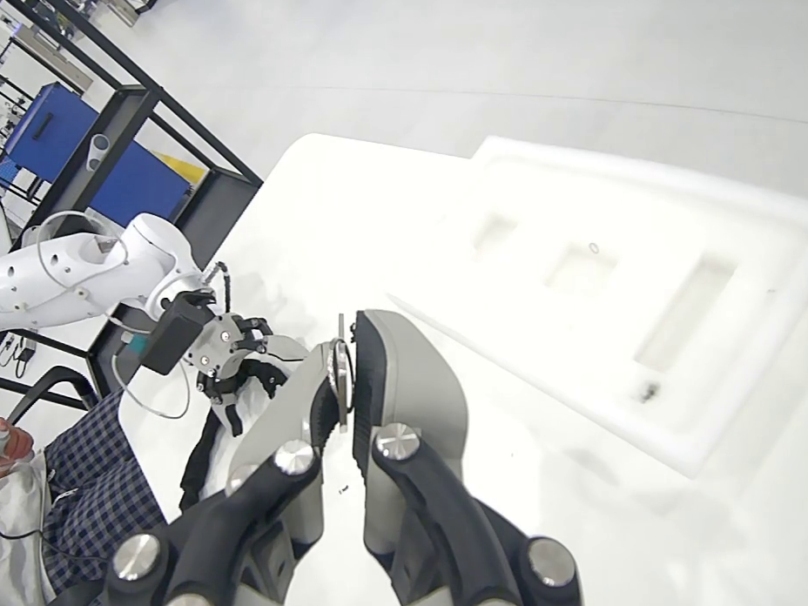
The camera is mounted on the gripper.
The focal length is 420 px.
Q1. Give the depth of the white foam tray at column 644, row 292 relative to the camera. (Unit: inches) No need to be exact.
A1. 12 inches from the camera.

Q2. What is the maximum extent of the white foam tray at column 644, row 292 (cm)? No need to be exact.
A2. 30 centimetres, roughly.

